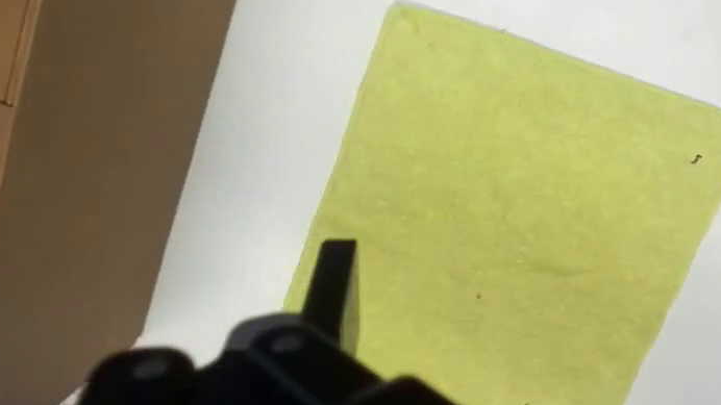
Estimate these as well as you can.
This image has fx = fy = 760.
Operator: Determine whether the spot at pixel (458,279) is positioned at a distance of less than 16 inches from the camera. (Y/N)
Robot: N
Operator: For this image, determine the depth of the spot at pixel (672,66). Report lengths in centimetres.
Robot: 60.1 centimetres
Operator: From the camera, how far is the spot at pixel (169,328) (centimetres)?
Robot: 75.4 centimetres
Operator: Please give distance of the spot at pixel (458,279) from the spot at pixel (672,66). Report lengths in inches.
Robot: 10.1 inches
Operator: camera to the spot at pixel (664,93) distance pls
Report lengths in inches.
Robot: 23.9 inches
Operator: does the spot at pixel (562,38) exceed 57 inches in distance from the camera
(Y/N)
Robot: N
